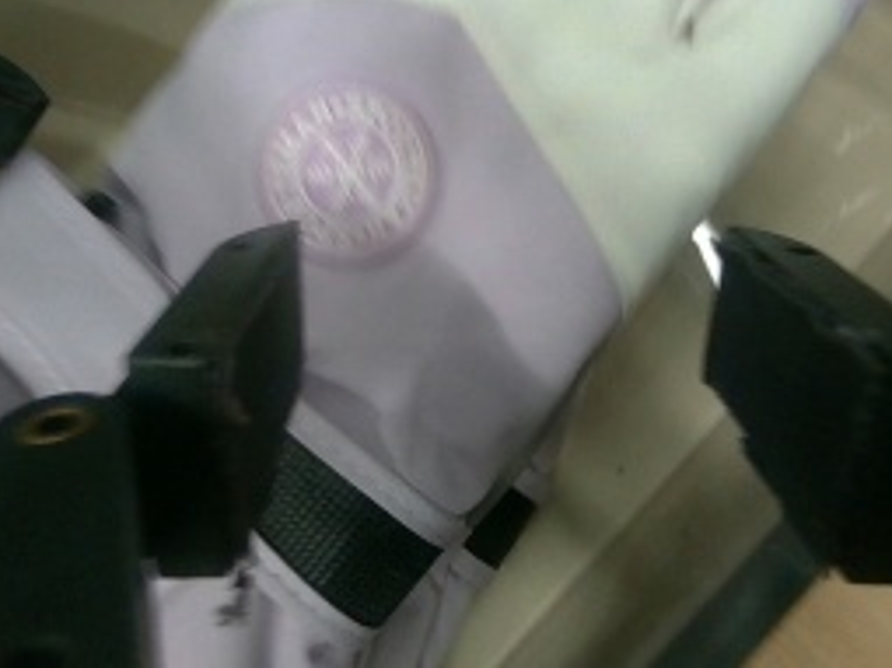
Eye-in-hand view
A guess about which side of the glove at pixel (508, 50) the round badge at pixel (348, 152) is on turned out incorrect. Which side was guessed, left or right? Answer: right
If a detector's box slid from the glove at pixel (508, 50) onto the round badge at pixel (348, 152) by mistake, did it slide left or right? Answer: left
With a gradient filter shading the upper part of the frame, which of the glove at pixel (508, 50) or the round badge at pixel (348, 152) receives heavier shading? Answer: the glove
